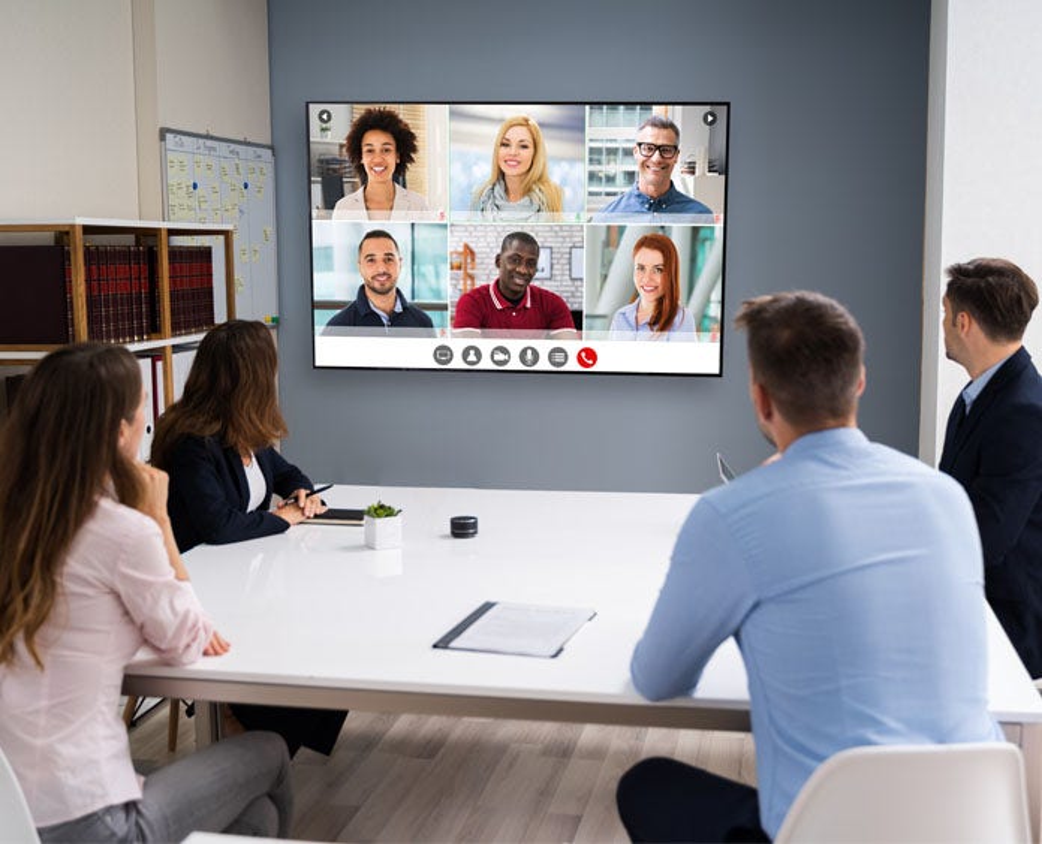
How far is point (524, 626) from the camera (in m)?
2.49
